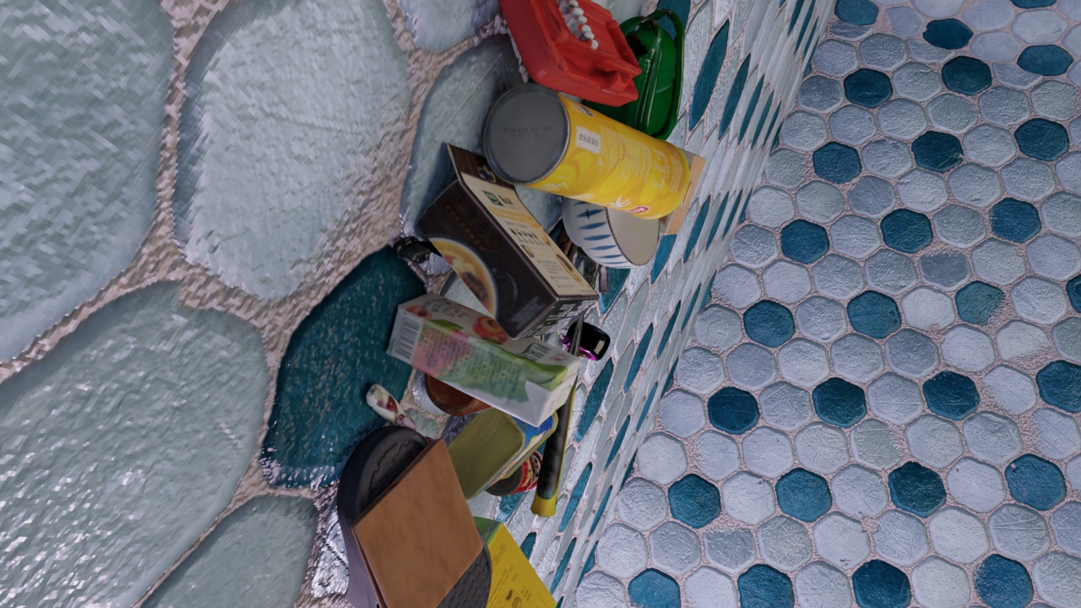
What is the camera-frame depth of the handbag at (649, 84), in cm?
73.3
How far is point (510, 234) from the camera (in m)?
0.511
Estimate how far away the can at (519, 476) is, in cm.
90.4
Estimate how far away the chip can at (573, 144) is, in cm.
60.6
